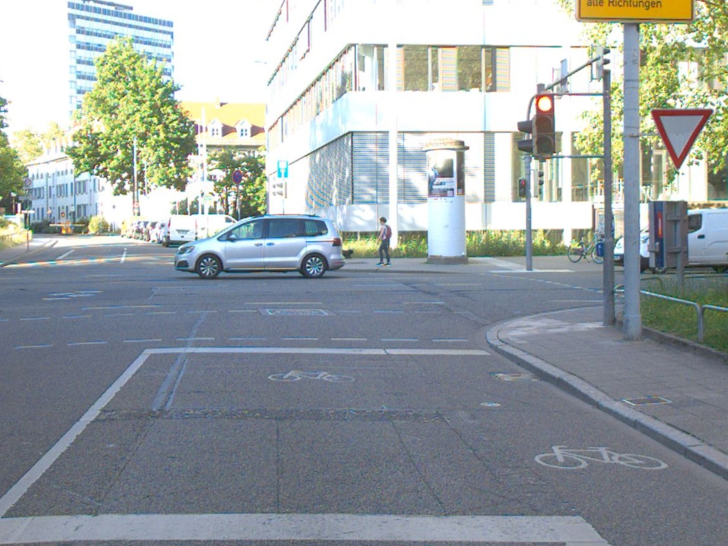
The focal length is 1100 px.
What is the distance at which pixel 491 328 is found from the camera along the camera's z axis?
16.9 meters

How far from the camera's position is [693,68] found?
44270 millimetres

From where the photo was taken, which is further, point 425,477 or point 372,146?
point 372,146

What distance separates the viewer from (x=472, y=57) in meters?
55.6

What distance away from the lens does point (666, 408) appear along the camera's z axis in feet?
30.9

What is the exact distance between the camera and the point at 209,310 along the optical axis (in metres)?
19.1

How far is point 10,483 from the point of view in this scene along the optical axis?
677 cm

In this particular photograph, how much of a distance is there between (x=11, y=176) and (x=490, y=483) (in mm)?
55010

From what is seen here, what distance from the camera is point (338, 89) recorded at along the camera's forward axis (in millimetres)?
53989

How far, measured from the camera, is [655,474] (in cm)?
725

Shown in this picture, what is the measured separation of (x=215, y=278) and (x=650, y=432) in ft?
71.4

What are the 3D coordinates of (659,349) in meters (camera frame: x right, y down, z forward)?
(3.42, 0.84, 12.89)

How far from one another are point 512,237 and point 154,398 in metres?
34.3

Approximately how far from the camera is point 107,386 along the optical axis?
10.6 meters

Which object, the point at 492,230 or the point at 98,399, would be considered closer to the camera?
the point at 98,399

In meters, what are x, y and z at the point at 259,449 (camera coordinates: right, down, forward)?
(-0.73, 1.16, 7.69)

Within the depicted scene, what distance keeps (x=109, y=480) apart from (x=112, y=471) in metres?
0.43

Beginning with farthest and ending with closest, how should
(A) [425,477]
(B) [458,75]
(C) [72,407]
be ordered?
(B) [458,75], (C) [72,407], (A) [425,477]

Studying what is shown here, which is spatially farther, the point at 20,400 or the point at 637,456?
the point at 20,400

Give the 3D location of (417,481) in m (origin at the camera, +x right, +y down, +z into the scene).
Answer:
(0.33, 1.22, 6.86)

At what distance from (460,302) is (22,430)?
13314 mm

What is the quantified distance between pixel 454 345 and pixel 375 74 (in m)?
36.3

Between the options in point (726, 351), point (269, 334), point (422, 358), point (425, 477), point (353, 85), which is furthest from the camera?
point (353, 85)
